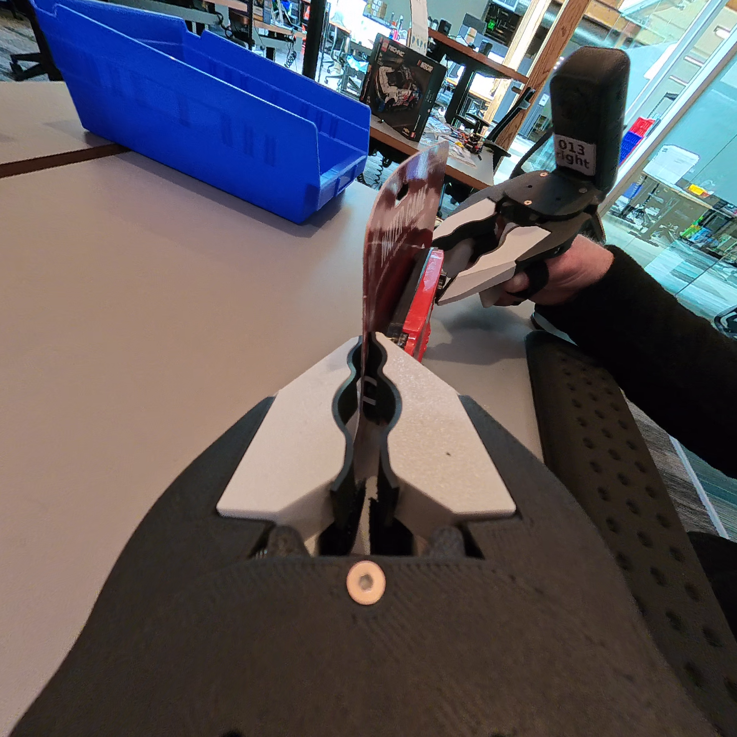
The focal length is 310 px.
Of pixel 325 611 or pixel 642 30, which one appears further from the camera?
pixel 642 30

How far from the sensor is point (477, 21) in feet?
15.905

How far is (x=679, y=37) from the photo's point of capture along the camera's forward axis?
348.2 cm

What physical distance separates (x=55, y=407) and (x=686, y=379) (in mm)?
495

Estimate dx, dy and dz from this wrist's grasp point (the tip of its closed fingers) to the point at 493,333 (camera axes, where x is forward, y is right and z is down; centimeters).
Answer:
(19.8, 14.1, -2.4)

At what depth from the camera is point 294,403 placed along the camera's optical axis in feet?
0.302

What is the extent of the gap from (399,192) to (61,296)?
22.7cm

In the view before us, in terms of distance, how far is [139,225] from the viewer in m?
0.275

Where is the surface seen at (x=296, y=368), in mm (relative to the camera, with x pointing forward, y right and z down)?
(229, -53, 0)

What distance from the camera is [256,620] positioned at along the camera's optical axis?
0.148 ft

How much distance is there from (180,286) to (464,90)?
276.2 centimetres

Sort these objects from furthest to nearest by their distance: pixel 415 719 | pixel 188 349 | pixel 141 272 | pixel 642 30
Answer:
pixel 642 30, pixel 141 272, pixel 188 349, pixel 415 719

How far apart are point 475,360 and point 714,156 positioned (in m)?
3.788

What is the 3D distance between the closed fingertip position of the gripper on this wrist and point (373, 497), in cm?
9.8

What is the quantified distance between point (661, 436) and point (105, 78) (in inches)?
97.01

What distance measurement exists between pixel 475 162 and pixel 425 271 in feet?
5.804

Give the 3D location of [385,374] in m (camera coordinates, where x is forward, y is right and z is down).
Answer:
(0.104, 0.006, 0.002)

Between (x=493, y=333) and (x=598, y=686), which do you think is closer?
(x=598, y=686)

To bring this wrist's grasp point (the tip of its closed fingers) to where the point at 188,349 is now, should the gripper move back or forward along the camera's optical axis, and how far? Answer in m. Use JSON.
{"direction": "forward", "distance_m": 0.057}

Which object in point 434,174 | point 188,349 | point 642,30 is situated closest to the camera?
point 434,174

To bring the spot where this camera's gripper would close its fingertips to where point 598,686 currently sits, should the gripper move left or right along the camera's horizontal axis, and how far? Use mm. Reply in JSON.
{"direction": "right", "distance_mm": 29}

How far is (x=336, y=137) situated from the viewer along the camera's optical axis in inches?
18.13

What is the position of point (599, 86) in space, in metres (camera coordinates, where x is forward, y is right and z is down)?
(0.194, 0.145, -0.176)

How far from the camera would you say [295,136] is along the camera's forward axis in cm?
29.5

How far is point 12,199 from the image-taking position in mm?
246

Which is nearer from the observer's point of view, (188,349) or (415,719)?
(415,719)

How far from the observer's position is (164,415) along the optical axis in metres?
0.176
